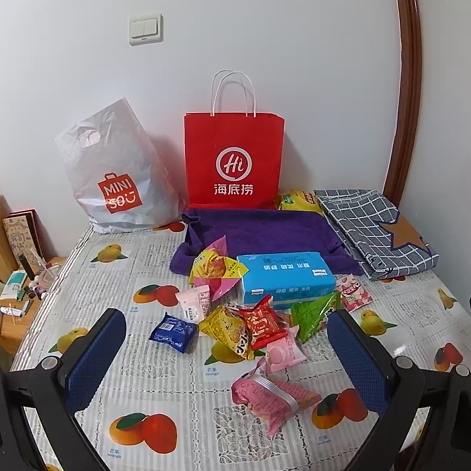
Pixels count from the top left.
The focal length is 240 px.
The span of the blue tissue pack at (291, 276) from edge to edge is 9.1 cm.
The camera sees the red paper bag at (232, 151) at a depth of 53.3 cm.
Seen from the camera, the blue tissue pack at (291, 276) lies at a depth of 36.7 cm.
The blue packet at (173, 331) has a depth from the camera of 32.0 cm.
